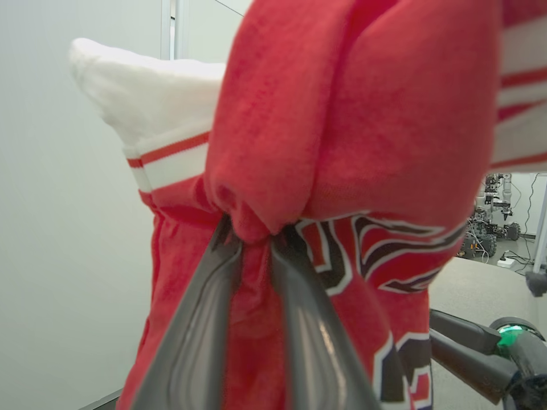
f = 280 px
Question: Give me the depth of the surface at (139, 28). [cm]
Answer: About 65.5 cm.

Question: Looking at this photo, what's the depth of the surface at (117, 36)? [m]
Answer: I'd say 0.615 m.

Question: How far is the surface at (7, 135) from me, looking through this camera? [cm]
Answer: 47.6 cm, roughly.

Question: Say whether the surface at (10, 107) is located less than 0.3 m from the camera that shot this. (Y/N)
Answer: N.

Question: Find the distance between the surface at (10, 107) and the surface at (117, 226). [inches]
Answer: Straight line: 13.3 in.

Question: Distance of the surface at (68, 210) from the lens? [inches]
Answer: 22.9 in, roughly.

